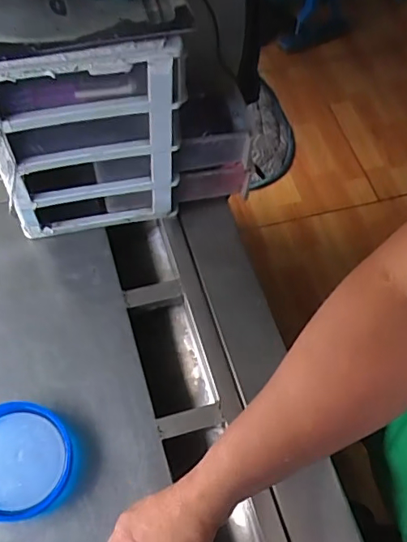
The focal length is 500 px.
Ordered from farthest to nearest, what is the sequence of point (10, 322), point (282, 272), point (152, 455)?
point (282, 272), point (10, 322), point (152, 455)

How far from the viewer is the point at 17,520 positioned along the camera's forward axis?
0.493m

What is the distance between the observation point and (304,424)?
1.125ft

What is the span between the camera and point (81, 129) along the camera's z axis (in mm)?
549

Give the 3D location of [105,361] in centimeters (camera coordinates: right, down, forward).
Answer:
(-11.9, 11.1, 59.7)

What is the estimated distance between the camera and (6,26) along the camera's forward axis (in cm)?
49.6

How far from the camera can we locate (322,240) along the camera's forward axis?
1.384m

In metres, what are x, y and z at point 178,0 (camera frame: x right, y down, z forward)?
(-0.026, -0.270, 0.528)

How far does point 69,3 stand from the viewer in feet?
1.677

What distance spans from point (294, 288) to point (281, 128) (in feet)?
1.751

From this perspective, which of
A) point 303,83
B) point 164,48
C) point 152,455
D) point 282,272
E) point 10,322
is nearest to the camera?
point 164,48

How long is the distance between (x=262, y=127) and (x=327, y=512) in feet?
3.970

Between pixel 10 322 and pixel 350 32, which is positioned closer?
pixel 10 322

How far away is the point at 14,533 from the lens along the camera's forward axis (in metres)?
0.497

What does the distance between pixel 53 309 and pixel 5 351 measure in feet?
0.252

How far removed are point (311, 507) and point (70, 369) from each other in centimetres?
32.1

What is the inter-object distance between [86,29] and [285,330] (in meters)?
0.879

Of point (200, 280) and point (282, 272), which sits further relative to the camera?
point (282, 272)

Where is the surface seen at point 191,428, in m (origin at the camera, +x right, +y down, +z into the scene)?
(-0.014, 0.183, 0.564)

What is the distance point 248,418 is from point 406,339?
12.6 cm

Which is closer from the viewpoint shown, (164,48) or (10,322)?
(164,48)

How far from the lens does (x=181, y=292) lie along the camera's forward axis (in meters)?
0.651

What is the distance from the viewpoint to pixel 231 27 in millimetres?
749
